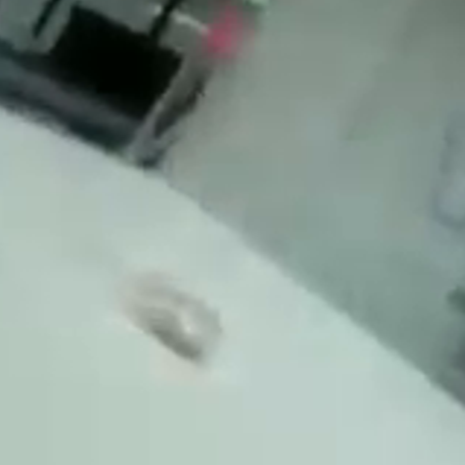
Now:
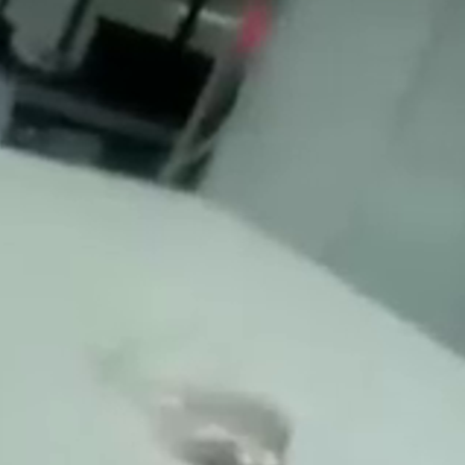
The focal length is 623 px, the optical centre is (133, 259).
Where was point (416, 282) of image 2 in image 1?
[351, 288]
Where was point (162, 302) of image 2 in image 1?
[123, 235]
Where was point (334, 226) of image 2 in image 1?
[278, 227]
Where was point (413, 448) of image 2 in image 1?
[322, 376]
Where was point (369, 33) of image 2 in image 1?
[333, 49]
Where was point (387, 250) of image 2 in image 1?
[326, 255]
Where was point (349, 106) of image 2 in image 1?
[305, 116]
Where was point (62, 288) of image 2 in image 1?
[47, 208]
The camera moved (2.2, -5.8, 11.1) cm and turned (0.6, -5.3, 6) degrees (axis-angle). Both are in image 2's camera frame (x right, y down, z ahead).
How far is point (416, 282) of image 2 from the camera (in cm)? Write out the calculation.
In image 1: (351, 288)
Lens distortion: too large to triangulate
Depth by eye ≈ 258.0 cm
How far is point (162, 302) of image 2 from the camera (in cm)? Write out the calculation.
In image 1: (123, 235)
Lens distortion: small
Without the rotation = (123, 235) rotated by (-0.6, 5.3, -6) degrees = (178, 240)
Parallax in y = 240 − 302 = -62 px
Pixels from centre = 240 − 259 = -19 px
Depth = (focal length × move down − pixels from centre × move ahead) / parallax = (623 × (-5.8) − (-19) × 11.1) / (-62) = (-3613.4 − (-210.9)) / (-62) = -3402.5 / (-62) = 54.9 cm
